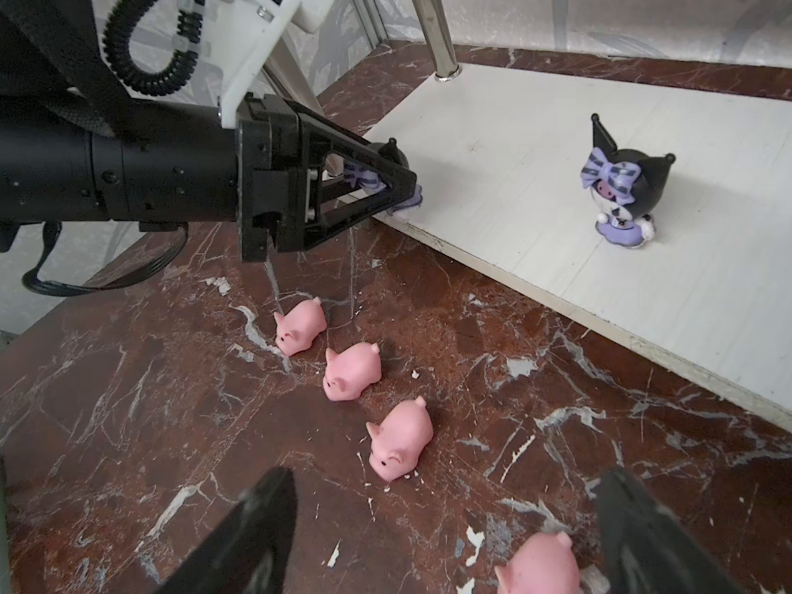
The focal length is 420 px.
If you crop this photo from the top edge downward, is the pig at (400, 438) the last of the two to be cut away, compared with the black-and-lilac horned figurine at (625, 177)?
yes

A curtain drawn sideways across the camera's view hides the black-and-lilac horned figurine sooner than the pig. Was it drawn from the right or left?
right

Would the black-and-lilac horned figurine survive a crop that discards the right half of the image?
no

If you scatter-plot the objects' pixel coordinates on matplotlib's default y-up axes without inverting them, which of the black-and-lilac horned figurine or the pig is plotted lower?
the black-and-lilac horned figurine

